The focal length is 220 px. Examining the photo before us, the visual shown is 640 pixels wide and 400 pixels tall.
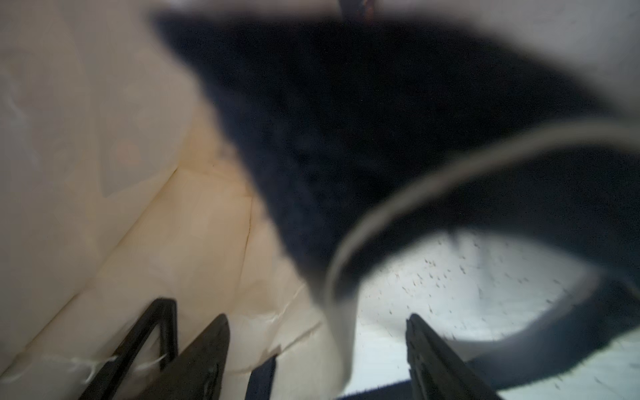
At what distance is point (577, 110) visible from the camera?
0.313ft

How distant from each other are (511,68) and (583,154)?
4.8 cm

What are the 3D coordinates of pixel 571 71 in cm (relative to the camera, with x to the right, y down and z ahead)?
(10.8, -5.0, 9.5)

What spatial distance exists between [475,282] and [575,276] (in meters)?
0.042

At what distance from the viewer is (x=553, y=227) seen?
0.106 m

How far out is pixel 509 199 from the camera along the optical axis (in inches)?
4.63

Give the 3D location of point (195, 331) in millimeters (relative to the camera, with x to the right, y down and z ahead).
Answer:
(-98, 99, 177)

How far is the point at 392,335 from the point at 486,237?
0.109 m

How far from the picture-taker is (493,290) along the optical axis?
0.418ft

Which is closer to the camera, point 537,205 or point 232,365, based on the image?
point 537,205

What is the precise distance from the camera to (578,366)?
0.103m

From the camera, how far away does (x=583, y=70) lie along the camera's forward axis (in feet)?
0.304

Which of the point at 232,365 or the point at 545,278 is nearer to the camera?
the point at 545,278

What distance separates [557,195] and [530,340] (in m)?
0.072

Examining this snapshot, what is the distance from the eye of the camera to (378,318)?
195mm

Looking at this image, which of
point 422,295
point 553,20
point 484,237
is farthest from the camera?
point 422,295

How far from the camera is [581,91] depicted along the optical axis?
0.094m
